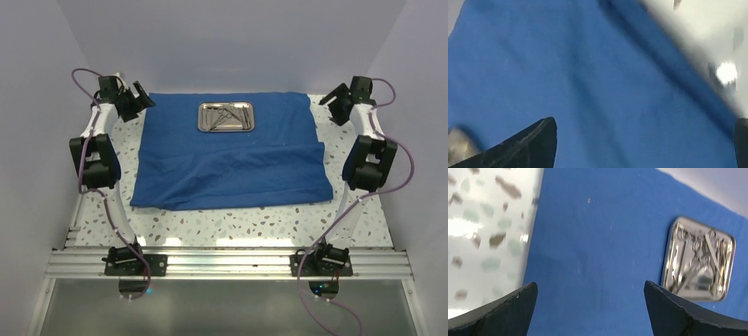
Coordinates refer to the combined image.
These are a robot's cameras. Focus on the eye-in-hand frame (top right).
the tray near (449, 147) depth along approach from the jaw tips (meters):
0.14
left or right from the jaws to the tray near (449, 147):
left
